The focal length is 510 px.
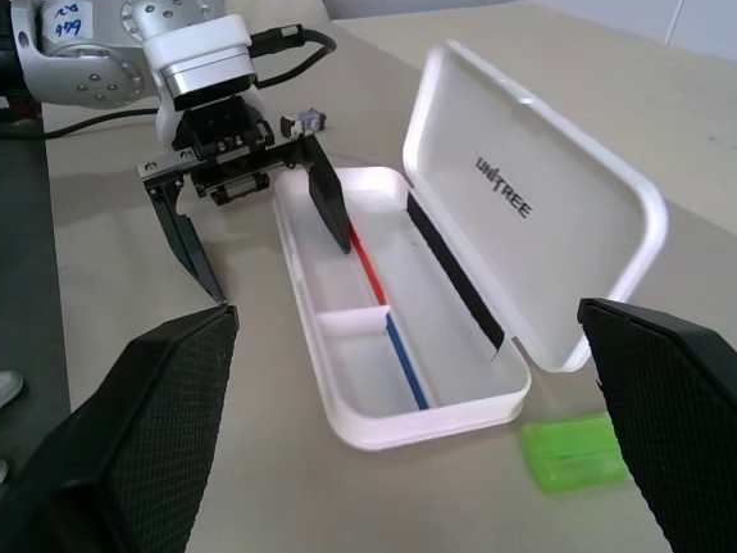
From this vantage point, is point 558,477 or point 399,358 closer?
point 558,477

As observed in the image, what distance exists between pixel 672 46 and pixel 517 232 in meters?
0.681

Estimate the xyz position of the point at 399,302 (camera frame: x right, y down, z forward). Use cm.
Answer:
(1.7, 1.4, 28.3)

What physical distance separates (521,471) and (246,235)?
0.209m

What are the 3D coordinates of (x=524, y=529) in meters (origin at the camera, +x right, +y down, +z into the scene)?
(0.057, 0.092, 0.182)

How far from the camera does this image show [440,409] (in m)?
0.201

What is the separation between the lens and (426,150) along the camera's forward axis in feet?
1.026

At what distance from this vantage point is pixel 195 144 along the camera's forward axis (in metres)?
0.278

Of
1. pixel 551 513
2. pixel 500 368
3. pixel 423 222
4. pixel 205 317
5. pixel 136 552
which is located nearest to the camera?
pixel 136 552

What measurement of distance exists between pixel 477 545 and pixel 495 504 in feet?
0.057

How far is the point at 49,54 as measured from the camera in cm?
27.0

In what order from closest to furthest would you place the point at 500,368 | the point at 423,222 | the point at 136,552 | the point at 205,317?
the point at 136,552
the point at 205,317
the point at 500,368
the point at 423,222

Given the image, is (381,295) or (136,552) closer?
(136,552)

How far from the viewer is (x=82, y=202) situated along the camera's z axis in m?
0.359

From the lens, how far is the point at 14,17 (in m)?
0.268

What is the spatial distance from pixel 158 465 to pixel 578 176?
17.9cm

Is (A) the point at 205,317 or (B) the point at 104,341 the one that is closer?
(A) the point at 205,317

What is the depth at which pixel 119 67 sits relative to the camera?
0.275 metres

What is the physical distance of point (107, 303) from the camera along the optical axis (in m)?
0.278

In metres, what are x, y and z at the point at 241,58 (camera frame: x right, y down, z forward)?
(-0.065, -0.112, 0.257)

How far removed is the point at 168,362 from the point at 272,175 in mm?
300

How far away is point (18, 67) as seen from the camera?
0.898 feet

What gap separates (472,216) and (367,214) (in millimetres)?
94
